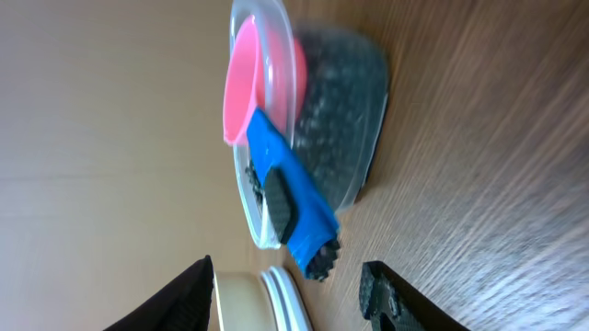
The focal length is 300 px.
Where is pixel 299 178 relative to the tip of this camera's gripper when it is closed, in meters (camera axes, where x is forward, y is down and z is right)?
(0.006, -0.030, 0.003)

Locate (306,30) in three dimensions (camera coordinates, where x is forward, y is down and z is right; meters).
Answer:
(0.166, -0.075, 0.009)

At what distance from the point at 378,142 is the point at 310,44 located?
0.072 metres

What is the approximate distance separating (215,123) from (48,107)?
0.867 feet

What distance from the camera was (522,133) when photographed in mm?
102

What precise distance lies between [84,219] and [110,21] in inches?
16.02

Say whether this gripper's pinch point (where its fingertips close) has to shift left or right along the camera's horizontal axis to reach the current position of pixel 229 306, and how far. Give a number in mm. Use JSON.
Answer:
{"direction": "left", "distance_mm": 73}

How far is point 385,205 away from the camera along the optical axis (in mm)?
186

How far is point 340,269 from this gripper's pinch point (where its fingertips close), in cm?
18.1

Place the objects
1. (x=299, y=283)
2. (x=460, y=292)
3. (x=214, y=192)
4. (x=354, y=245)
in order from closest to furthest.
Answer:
(x=460, y=292) < (x=354, y=245) < (x=299, y=283) < (x=214, y=192)

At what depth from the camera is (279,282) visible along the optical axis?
1.300ft

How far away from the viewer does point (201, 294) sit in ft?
0.269

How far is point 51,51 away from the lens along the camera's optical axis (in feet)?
1.408

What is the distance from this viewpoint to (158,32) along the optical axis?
0.457 metres

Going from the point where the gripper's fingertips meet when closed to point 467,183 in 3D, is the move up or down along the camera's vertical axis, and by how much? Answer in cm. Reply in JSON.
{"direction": "up", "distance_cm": 2.7}

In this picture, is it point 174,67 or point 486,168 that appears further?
point 174,67

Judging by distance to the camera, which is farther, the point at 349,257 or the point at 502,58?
the point at 349,257

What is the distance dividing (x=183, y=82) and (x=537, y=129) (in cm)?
51.0

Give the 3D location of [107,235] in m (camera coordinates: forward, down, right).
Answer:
(0.658, 0.158, -0.409)

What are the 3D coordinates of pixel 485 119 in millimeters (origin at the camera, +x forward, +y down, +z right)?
(115, -18, 75)

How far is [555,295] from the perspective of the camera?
0.324 feet

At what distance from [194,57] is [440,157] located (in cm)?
45.7

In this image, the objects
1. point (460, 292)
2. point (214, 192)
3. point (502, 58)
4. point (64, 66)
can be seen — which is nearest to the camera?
point (502, 58)

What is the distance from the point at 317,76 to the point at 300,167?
6.6cm

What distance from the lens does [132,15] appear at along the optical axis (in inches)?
17.07

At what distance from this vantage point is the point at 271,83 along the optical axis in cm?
13.0

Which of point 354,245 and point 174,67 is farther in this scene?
point 174,67
